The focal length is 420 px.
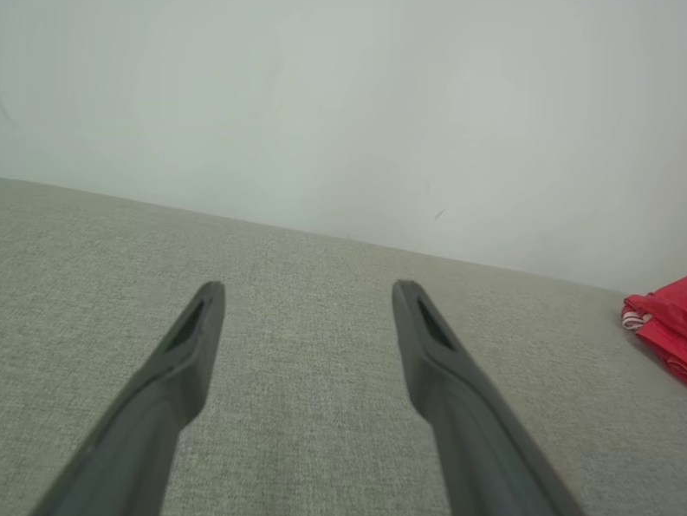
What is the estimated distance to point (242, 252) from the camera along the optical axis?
32.4 cm

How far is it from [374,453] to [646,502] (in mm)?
146

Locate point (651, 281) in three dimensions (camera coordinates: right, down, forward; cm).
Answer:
(49.4, 3.8, 70.6)

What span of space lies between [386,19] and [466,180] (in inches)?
8.85

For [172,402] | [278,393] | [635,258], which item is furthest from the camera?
[635,258]

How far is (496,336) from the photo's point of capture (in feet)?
1.028

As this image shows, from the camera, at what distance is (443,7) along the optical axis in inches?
19.38

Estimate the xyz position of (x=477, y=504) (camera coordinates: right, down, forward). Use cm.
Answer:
(2.0, 3.7, 6.2)

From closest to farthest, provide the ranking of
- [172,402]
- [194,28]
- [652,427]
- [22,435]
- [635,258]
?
[172,402], [22,435], [652,427], [194,28], [635,258]

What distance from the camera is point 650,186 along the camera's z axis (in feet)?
2.068

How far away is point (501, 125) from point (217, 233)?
15.78 inches

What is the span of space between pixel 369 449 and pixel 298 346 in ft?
0.234

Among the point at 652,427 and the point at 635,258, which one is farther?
the point at 635,258

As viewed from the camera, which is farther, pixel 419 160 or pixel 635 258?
pixel 635 258

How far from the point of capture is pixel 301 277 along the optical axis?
0.311m

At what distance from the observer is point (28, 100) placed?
1.504ft

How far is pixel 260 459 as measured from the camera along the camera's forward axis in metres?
0.171

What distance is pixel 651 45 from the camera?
0.544 meters

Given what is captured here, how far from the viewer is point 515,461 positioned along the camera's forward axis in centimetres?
6.2

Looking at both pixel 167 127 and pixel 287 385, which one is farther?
pixel 167 127

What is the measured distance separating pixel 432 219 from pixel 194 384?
0.553 metres

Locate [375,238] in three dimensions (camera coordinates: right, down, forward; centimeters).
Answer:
(4.4, -2.8, 60.5)

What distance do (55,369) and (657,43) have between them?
27.86 inches
